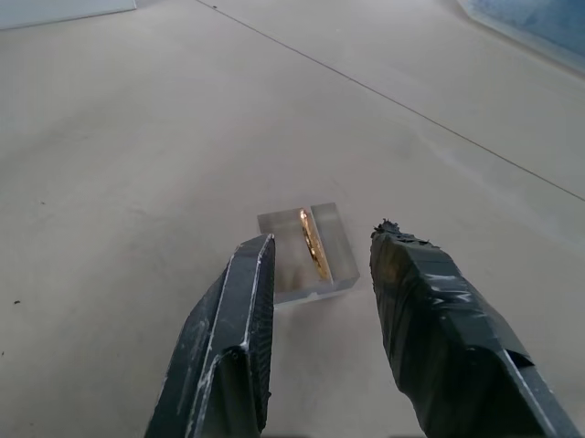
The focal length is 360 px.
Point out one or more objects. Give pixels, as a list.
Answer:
- clear block [309, 253]

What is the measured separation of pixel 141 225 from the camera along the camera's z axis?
0.442 ft

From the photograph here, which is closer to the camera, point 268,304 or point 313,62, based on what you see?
point 268,304

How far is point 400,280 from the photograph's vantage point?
0.250 ft

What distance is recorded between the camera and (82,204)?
0.136m

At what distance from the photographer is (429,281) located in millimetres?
68

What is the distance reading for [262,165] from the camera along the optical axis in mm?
160

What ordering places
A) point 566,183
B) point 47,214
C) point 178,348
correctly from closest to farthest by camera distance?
point 178,348 < point 47,214 < point 566,183

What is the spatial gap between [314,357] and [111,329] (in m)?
0.064

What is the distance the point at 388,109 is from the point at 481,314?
158mm

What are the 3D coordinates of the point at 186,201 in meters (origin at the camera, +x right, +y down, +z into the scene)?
(-0.041, -0.007, 0.144)

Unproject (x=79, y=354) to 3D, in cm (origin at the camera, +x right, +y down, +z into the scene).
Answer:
(-6.2, 4.0, 10.7)

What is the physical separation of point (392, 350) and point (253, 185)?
9.4 cm

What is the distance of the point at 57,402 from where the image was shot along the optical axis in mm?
99

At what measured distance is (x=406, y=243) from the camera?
0.265 feet

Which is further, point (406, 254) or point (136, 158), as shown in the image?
point (136, 158)

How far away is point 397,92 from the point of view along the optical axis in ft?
0.679

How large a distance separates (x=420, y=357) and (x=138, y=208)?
0.113 m
